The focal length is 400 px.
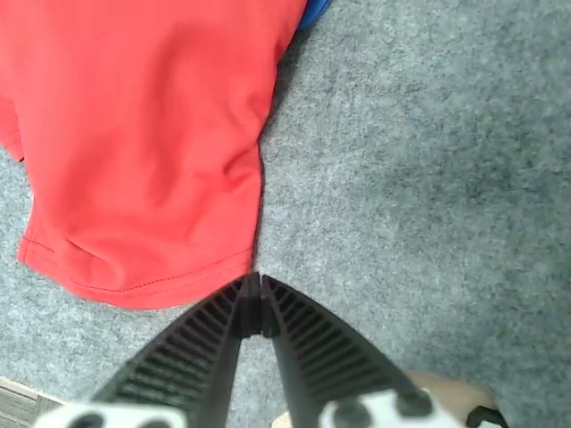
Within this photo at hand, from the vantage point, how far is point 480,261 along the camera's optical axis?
0.709ft

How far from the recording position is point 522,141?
20.9 cm

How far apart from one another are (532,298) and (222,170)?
177 millimetres

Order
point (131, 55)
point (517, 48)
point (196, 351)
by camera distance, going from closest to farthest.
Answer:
point (196, 351), point (131, 55), point (517, 48)

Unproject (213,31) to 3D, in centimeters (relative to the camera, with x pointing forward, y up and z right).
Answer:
(18.3, 8.3, -3.2)

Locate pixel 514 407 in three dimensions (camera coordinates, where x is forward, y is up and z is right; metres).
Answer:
(0.217, -0.104, 0.124)

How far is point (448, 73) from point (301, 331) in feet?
0.570

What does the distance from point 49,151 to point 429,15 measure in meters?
0.207

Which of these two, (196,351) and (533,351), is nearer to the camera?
(196,351)

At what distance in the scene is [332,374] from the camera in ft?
0.275

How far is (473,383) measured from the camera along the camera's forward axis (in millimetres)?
219

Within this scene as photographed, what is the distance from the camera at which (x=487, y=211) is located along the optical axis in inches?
8.42

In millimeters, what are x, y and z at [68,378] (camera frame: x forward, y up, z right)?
(265, -108, -142)

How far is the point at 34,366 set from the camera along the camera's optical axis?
10.59 inches

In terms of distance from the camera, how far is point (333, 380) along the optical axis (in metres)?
0.082

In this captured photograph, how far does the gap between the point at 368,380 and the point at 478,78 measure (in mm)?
186

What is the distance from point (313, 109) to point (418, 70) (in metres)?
0.059

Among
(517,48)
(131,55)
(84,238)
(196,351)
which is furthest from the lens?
(84,238)

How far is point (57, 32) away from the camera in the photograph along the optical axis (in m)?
0.179

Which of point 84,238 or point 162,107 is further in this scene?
point 84,238

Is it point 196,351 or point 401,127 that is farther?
point 401,127

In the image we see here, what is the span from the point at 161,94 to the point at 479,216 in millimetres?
174

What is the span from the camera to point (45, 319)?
26.6cm
